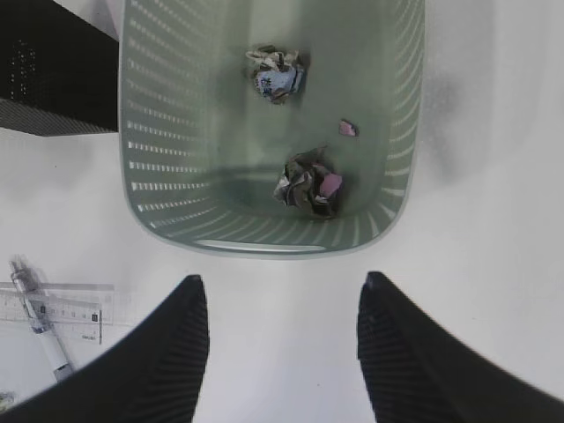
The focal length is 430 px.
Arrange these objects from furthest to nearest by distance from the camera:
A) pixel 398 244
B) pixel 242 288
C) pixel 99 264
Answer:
pixel 99 264 > pixel 242 288 > pixel 398 244

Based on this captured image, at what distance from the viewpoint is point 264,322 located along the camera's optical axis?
0.999ft

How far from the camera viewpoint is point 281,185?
27.4 cm

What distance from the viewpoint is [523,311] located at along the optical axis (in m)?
0.27

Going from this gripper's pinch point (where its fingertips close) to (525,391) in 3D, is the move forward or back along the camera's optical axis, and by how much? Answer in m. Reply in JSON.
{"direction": "back", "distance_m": 0.054}

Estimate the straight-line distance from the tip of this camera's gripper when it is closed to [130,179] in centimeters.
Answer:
14.2

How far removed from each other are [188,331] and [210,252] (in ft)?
0.38

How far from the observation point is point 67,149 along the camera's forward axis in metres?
0.35

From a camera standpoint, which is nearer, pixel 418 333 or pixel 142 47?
pixel 418 333

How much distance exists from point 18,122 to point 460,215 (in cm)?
30.2

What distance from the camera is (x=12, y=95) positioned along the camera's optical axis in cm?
23.9

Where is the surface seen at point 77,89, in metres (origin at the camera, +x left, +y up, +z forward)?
(0.137, 0.071, 0.291)

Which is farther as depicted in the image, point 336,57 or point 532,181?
point 336,57

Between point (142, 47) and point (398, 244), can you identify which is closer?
point (142, 47)

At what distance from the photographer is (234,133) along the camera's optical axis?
1.024ft

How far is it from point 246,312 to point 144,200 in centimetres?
11.7

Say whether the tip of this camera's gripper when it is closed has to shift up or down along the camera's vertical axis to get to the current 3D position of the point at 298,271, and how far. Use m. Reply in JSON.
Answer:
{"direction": "down", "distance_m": 0.028}

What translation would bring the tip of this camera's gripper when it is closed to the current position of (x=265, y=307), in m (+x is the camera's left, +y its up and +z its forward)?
(0.011, -0.053, 0.183)

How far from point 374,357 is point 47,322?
12.54 inches

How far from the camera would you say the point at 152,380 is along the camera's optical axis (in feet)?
0.24

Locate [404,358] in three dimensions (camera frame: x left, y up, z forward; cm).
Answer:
(-2.3, -3.1, 8.3)

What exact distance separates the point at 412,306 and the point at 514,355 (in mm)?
217

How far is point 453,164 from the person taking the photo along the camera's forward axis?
279 mm

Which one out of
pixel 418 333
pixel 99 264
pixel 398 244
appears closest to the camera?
pixel 418 333

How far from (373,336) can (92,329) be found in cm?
29.5

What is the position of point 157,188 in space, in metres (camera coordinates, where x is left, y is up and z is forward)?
(0.074, 0.004, 0.253)

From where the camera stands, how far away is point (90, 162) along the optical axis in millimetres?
342
